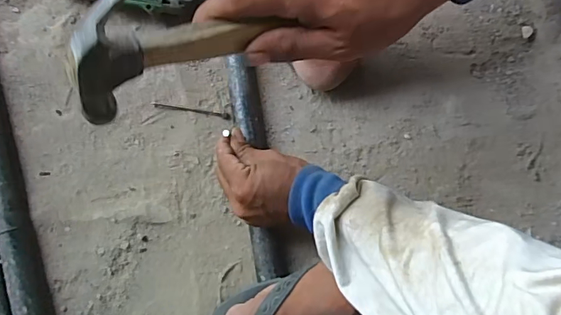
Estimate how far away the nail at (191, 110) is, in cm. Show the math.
Opposite edges: (152, 104), (230, 117)
Physical span ≈ 9.9 cm
Span in pixels = √((230 − 152)² + (117 − 104)²) = 79 px
Focal length ≈ 450 px
Depth = focal length × physical span / span in pixels = 450 × 9.9 / 79 = 56.4 cm
